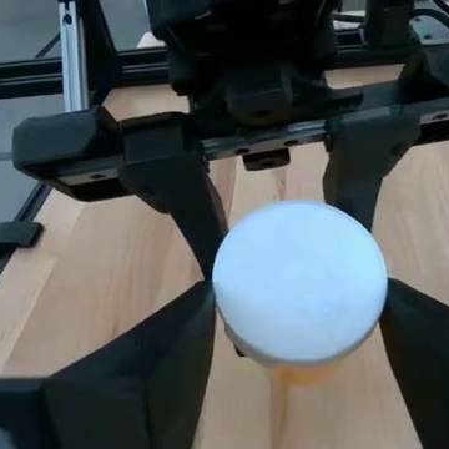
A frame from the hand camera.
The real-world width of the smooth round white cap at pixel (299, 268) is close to 4.4cm.
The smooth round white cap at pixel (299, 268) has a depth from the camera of 10.3cm.
